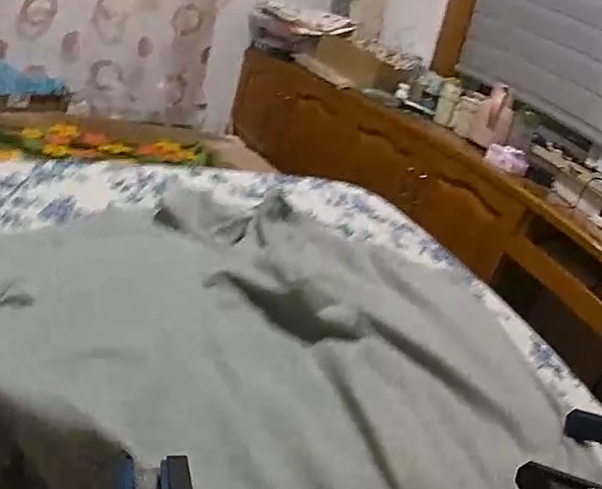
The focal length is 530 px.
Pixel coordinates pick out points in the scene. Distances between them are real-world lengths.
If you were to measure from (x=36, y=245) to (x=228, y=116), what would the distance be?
222.9 centimetres

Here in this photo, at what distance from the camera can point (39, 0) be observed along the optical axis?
170.1cm

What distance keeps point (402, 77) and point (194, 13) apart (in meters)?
0.876

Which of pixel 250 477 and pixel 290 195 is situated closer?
pixel 250 477

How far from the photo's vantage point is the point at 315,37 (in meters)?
2.049

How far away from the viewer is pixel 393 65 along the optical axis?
1923 millimetres

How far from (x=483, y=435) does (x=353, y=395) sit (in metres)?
0.095

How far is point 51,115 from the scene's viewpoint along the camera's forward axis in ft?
4.478

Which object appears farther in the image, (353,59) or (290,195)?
(353,59)

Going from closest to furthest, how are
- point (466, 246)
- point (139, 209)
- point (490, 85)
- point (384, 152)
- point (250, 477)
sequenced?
1. point (250, 477)
2. point (139, 209)
3. point (466, 246)
4. point (384, 152)
5. point (490, 85)

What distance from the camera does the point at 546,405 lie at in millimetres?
349

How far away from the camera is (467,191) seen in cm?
151.3

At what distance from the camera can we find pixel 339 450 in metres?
0.231

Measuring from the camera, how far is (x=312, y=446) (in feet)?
0.740

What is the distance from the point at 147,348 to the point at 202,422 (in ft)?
0.157

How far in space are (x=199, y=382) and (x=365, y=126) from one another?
1.675 m

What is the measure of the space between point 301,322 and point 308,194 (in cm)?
26.0

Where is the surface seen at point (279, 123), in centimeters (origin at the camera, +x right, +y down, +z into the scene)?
(-7.2, -50.7, 218.6)

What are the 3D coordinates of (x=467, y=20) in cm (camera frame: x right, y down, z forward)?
(73.2, -92.1, 197.1)

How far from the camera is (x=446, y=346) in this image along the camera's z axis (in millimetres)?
352

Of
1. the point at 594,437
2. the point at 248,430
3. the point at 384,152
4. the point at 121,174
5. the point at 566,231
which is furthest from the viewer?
the point at 384,152

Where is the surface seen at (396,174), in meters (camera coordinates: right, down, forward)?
(0.320, -0.234, 1.714)

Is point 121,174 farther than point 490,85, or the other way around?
point 490,85
